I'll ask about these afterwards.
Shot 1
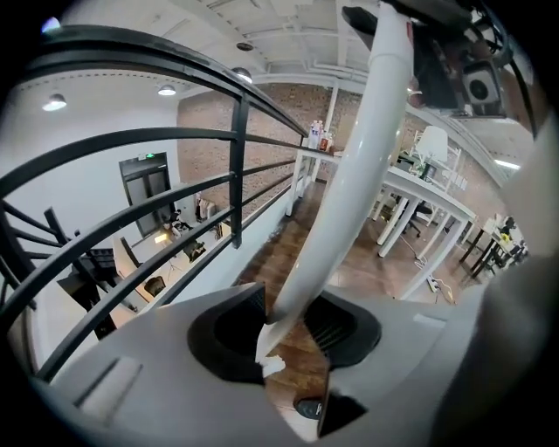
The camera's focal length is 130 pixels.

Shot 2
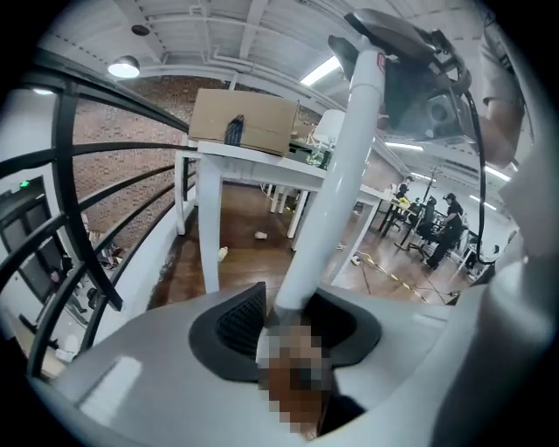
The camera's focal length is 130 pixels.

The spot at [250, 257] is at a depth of 1.05 metres.
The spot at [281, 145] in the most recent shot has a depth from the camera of 0.27 metres.
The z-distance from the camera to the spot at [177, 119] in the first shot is 3.64 metres.
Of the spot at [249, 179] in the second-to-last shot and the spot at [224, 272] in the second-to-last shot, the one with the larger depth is the spot at [249, 179] in the second-to-last shot.
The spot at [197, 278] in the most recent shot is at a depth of 0.73 metres.
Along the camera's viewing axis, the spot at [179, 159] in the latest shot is 0.78 metres out.
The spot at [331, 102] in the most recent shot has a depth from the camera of 2.51 metres.
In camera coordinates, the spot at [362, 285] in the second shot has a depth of 1.04 metres.
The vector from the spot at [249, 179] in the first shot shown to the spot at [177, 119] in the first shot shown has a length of 4.13 metres.
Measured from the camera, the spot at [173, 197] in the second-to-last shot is 0.32 metres away.
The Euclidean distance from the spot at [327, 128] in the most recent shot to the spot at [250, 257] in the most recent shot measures 1.04 metres.
